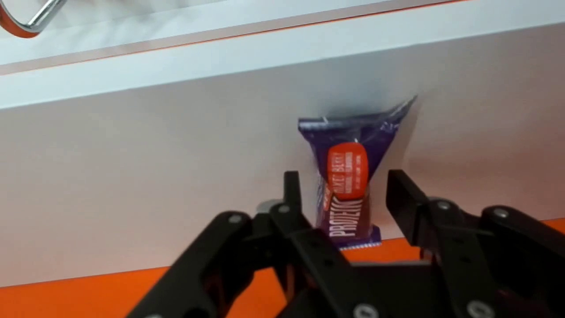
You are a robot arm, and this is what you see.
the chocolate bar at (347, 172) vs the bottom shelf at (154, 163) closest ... the chocolate bar
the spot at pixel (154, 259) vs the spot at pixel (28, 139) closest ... the spot at pixel (28, 139)
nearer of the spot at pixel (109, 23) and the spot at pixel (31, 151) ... the spot at pixel (31, 151)
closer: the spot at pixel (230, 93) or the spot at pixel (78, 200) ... the spot at pixel (230, 93)
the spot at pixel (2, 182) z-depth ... 17.5 cm
